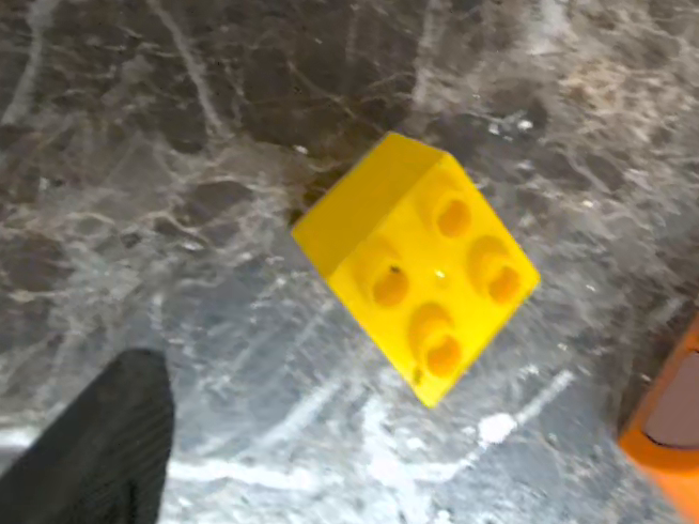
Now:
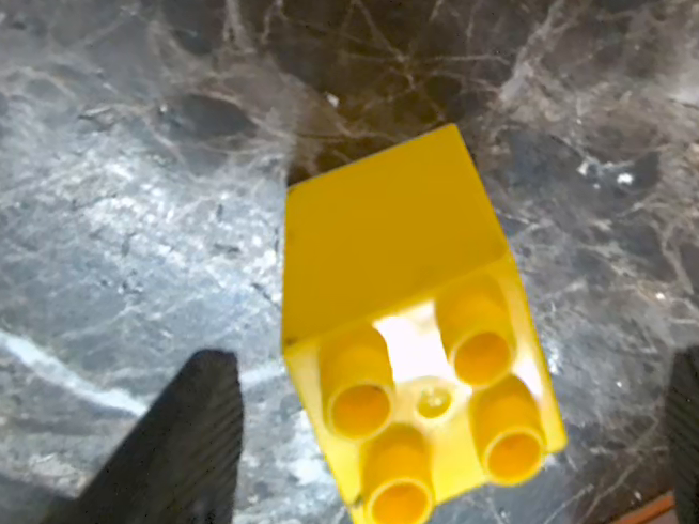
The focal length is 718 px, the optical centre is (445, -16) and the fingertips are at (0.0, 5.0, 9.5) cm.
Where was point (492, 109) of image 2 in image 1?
[413, 111]
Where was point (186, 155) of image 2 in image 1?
[208, 234]
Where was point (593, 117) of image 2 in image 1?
[485, 88]
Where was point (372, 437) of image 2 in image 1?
[407, 311]
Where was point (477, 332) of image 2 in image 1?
[445, 202]
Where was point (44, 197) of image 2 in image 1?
[110, 314]
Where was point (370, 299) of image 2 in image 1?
[372, 223]
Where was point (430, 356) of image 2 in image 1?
[424, 239]
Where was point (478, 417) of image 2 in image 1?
[471, 268]
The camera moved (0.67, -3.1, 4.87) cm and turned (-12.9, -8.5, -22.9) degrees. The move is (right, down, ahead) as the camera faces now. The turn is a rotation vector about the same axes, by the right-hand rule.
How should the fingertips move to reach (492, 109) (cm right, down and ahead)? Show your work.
Match in image 1: (413, 111)
Lens distortion: small
With the camera's turn undone = (413, 111) rotated by (12.9, 8.5, 22.9) degrees = (503, -49)
Parallax in y = -49 - 109 = -158 px
Pixels from centre = -49 - (-16) = -33 px
Depth = (focal length * move down - pixels from centre * move ahead) / parallax = (718 * (-3.1) - (-33) * 4.87) / (-158) = (-2225.8 - (-160.71)) / (-158) = -2065.09 / (-158) = 13.1 cm
Right of the camera: about 0.8 cm
Down from the camera: about 2.1 cm
Offset = (right, down, depth) - fingertips = (0.8, 2.1, 13.1) - (0.0, 5.0, 9.5) = (0.8, -2.9, 3.6) cm
Would the fingertips close on that exact spot? no
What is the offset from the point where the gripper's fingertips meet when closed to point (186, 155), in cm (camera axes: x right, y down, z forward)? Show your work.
Match in image 1: (208, 234)
Lens distortion: small
With the camera's turn undone = (208, 234) rotated by (12.9, 8.5, 22.9) degrees = (284, -21)
Parallax in y = -21 - 155 = -176 px
Pixels from centre = -21 - (-16) = -5 px
Depth = (focal length * move down - pixels from centre * move ahead) / parallax = (718 * (-3.1) - (-5) * 4.87) / (-176) = (-2225.8 - (-24.35)) / (-176) = -2201.45 / (-176) = 12.5 cm
Right of the camera: about -4.6 cm
Down from the camera: about 2.8 cm
Offset = (right, down, depth) - fingertips = (-4.6, 2.8, 12.5) - (0.0, 5.0, 9.5) = (-4.6, -2.2, 3.0) cm
Would the fingertips close on that exact spot? no
